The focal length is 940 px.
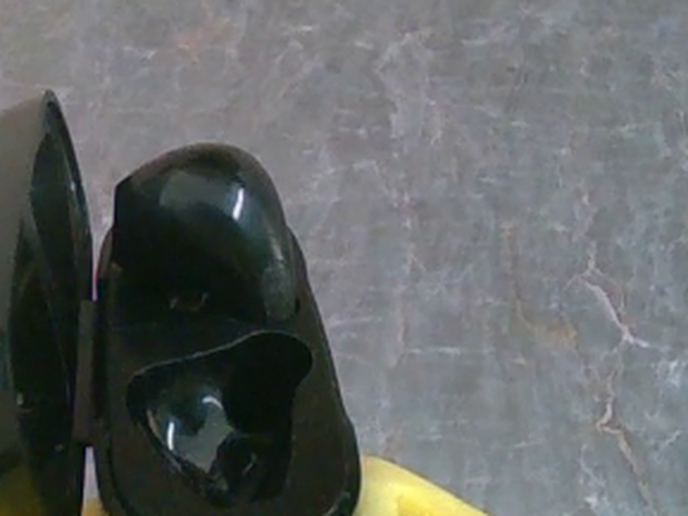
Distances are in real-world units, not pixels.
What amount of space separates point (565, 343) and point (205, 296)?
1.230 ft

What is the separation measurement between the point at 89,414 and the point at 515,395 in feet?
1.188

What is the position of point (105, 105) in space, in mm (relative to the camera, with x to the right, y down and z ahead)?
(-146, -94, 559)

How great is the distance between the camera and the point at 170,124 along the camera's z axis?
0.545 meters

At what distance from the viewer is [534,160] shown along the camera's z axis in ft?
1.683

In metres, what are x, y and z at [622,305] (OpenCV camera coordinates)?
(0.125, 0.021, 0.452)

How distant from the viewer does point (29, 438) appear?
64 millimetres

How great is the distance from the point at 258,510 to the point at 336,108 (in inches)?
19.22

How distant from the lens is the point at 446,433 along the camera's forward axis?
41.2 cm

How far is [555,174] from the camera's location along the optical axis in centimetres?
50.6

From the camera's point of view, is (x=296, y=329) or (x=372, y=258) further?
(x=372, y=258)

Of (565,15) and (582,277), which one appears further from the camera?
(565,15)

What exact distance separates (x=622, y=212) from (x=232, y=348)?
0.434 meters

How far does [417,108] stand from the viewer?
544mm

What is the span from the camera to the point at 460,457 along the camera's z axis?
40.5 cm

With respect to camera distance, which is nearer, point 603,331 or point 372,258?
point 603,331

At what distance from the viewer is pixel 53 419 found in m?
0.069
